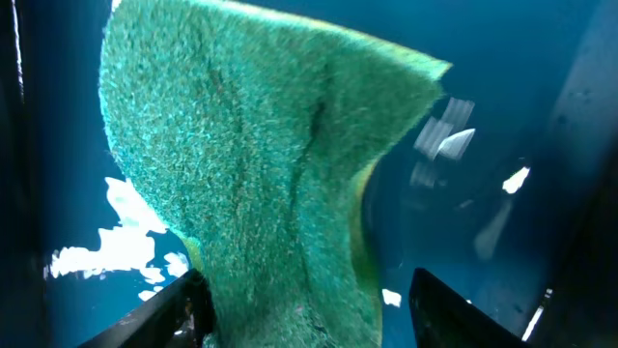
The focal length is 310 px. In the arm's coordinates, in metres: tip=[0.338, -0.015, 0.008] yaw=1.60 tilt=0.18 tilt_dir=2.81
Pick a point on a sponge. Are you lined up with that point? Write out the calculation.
Sponge: pixel (252, 164)
Where the gripper would land: (306, 285)
Gap right in the image ≈ -0.014 m
Gap up in the image ≈ 0.040 m
Image right, in the arm's axes = (cos(yaw), sin(yaw)) = (cos(1.60), sin(1.60)) = (-0.029, 1.000)
Image up, in the arm's axes = (-sin(yaw), cos(yaw)) = (-1.000, -0.029)
Move = gap right × image right + gap up × image up = -0.014 × (-0.029, 1.000) + 0.040 × (-1.000, -0.029) = (-0.040, -0.015) m
New position = tip + move = (0.338, -0.015) + (-0.040, -0.015) = (0.298, -0.030) m
Distance to move = √((-0.040)² + (-0.015)²) = 0.043 m
Lined up (within 0.02 m)? 0.043 ≥ 0.02, so no
